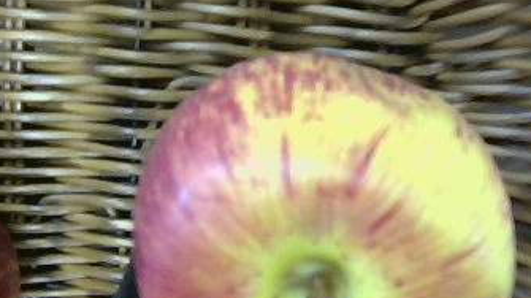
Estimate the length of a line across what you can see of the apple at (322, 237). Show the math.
Actual size ≈ 5.9 cm
Opposite edges: (135, 237), (514, 237)
Size in the image = 514 - 135 = 379 px
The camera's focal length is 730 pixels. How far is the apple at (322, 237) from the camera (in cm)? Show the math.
Depth = focal length × actual size / size in the image = 730 × 5.9 / 379 = 11.4 cm
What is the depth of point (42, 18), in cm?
19.5
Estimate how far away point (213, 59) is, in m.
0.195
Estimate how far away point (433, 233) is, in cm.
10.7
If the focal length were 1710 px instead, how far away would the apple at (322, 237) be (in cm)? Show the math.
Depth = focal length × actual size / size in the image = 1710 × 5.9 / 379 = 26.6 cm
